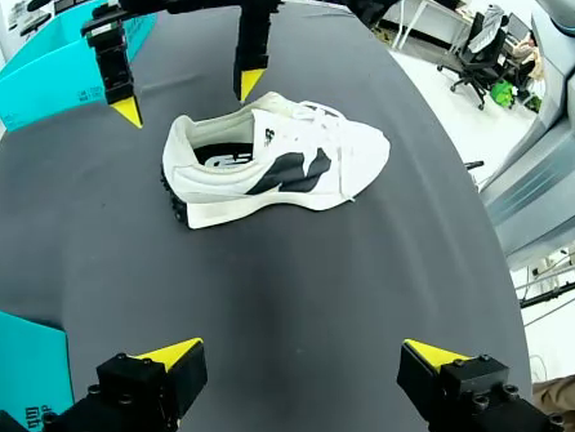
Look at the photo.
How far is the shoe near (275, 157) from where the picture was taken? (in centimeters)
Approximately 26.2 cm.
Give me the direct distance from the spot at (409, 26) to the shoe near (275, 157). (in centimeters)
Approximately 322.5 cm.
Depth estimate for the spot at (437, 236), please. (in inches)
Approximately 13.9 in.
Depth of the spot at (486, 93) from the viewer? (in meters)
Approximately 2.582 m.
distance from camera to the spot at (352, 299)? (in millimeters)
Approximately 290 mm.
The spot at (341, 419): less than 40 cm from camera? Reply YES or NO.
YES.
